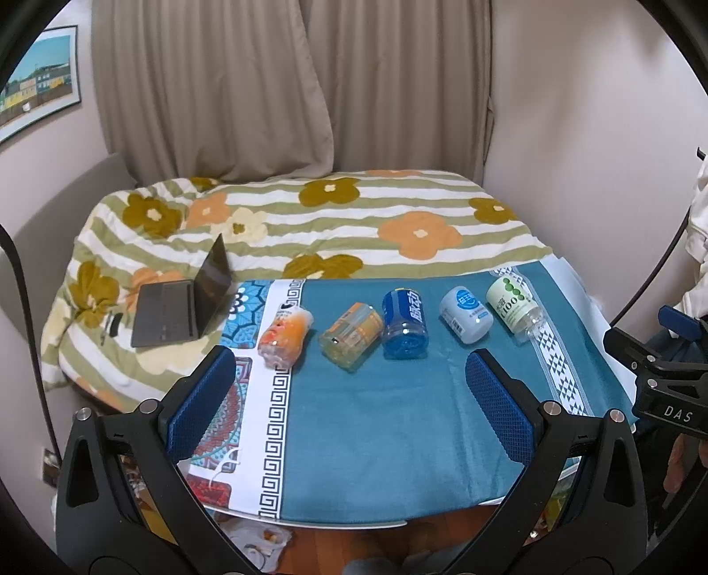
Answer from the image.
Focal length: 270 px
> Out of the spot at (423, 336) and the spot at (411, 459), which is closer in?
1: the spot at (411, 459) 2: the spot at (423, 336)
1: the spot at (411, 459)
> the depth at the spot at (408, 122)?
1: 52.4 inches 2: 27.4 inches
1: 52.4 inches
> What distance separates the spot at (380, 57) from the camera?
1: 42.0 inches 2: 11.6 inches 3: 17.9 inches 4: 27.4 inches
1: 42.0 inches
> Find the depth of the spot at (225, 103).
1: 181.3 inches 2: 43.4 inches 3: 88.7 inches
2: 43.4 inches
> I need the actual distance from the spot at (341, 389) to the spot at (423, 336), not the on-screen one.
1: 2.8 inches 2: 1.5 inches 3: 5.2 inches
3: 5.2 inches
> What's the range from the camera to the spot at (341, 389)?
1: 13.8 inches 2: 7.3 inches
1: 13.8 inches
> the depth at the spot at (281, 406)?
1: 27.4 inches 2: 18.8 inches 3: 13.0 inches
3: 13.0 inches
